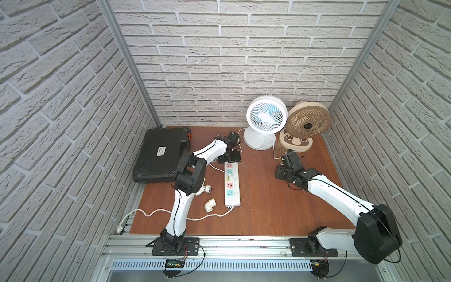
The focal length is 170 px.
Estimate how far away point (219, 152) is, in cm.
72.1
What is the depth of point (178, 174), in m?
0.602
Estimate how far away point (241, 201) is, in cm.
87.8
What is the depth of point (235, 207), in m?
0.861
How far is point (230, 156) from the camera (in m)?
0.884
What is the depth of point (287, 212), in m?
0.858
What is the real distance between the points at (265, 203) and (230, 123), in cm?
61.4
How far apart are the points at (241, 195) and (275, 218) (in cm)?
20.3
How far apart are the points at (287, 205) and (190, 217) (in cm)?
49.3
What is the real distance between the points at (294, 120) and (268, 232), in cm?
58.6
